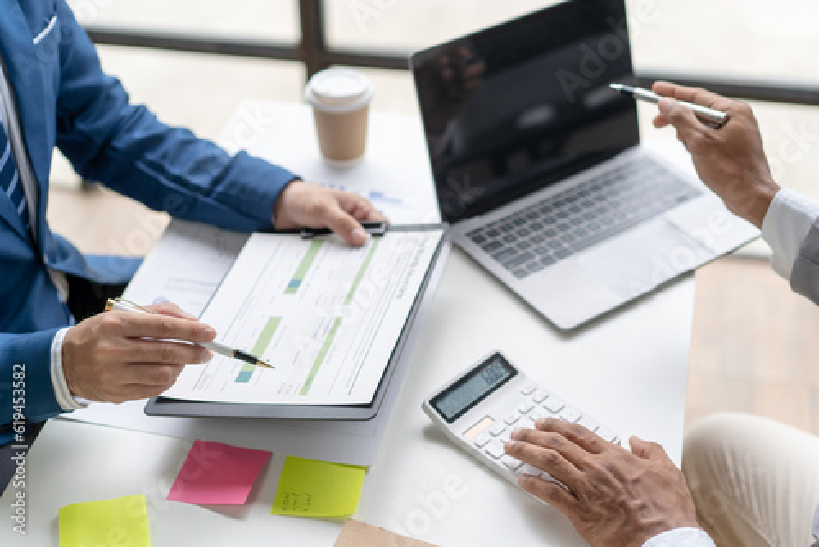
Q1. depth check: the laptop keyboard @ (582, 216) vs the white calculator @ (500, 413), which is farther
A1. laptop keyboard

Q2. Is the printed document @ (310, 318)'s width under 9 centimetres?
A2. No.

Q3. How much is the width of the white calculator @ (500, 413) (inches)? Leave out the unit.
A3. 4.1

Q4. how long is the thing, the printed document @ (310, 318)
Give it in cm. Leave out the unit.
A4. 32.0

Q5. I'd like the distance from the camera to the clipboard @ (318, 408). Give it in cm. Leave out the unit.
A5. 120.2

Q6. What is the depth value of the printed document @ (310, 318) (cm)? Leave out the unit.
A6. 129.8

